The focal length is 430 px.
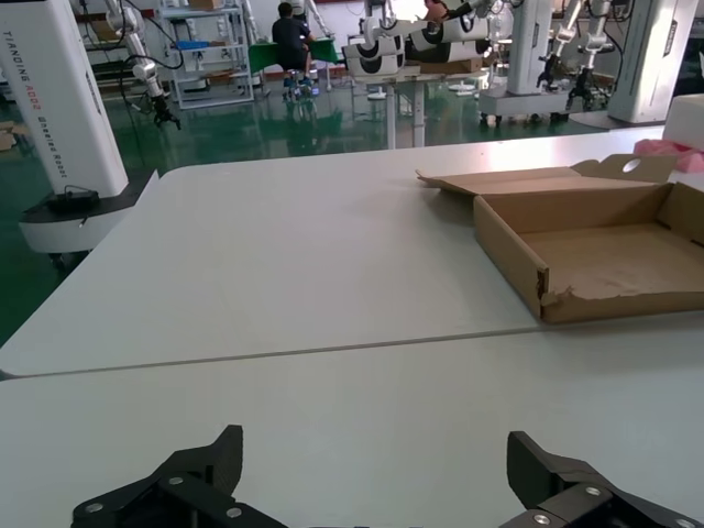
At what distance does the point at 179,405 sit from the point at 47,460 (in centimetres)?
8.9

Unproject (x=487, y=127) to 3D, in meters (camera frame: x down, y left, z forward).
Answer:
(-1.187, -1.222, 3.786)

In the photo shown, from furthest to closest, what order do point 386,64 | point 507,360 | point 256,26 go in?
point 256,26
point 386,64
point 507,360

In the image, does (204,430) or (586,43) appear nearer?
(204,430)

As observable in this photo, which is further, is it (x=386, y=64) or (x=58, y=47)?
(x=386, y=64)

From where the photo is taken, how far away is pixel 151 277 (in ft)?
1.651

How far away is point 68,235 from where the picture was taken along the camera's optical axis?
191.8 centimetres

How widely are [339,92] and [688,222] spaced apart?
5.363 meters

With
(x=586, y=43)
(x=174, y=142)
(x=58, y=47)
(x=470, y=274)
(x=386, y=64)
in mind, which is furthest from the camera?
(x=174, y=142)

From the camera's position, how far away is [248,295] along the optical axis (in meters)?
0.459

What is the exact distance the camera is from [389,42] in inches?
83.07

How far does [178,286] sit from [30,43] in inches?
71.67

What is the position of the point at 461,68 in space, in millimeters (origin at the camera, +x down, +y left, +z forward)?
(-970, -565, 2155)

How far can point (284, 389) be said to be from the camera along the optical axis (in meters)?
0.337

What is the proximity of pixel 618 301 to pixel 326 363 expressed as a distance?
0.249 metres

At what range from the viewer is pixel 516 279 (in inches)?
16.39

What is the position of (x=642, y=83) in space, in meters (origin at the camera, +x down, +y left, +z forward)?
(-1.050, -1.726, 2.505)

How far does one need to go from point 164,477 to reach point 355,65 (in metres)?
2.311

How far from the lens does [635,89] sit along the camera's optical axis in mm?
2547

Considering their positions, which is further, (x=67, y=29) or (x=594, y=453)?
(x=67, y=29)

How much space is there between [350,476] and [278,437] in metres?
0.059

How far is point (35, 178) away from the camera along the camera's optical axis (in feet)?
11.404

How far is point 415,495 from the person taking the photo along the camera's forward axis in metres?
0.257
